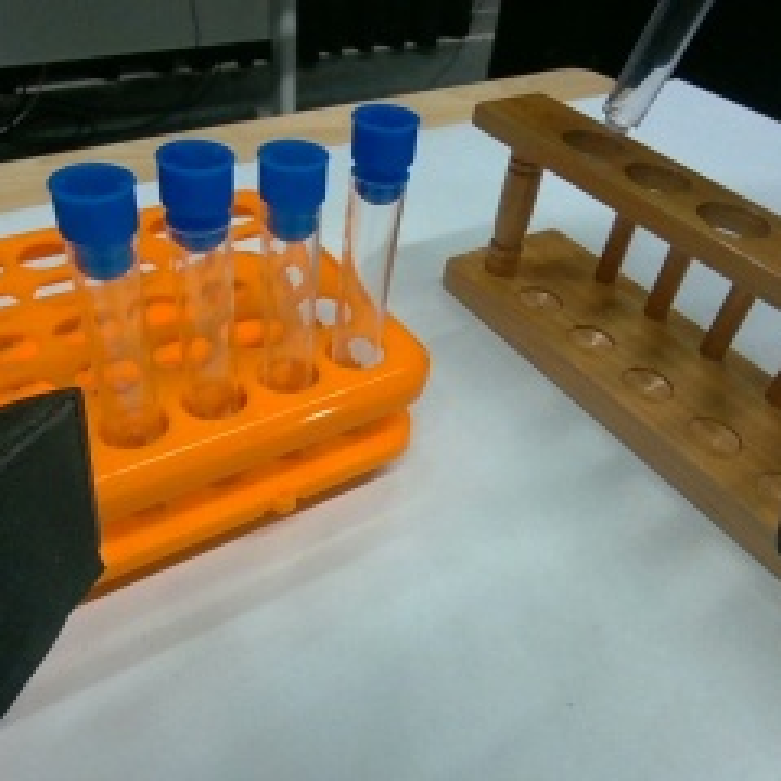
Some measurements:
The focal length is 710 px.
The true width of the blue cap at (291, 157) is fourteen millimetres.
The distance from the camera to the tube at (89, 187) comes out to one hundred forty millimetres.
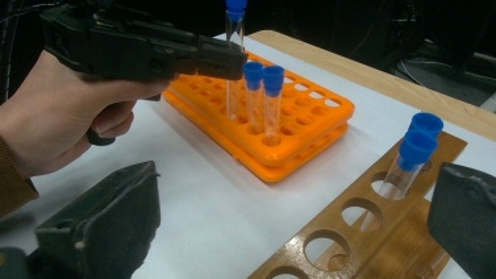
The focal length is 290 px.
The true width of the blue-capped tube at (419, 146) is fourteen millimetres.
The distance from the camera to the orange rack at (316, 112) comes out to three hundred three millimetres.
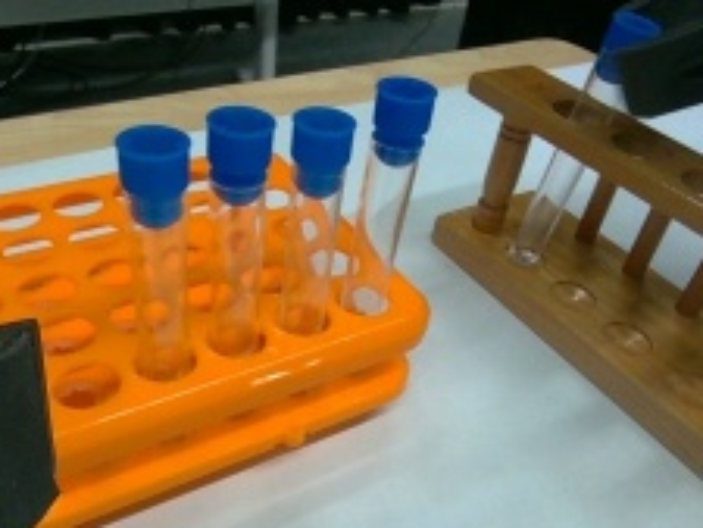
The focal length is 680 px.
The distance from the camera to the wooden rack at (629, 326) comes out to two hundred seventy-eight millimetres.
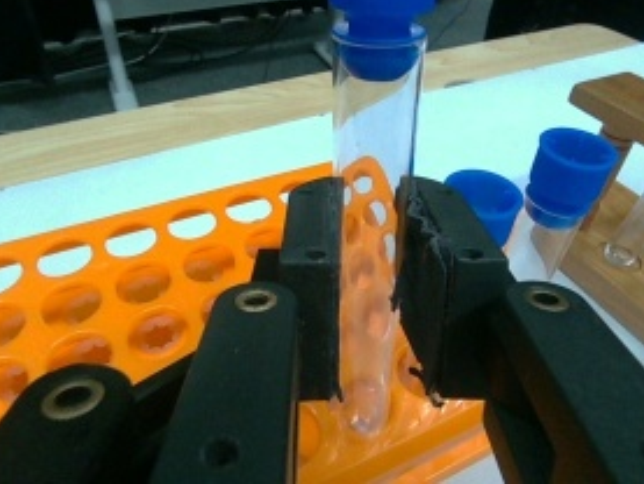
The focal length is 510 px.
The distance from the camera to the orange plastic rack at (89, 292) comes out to one hundred sixty-seven millimetres.
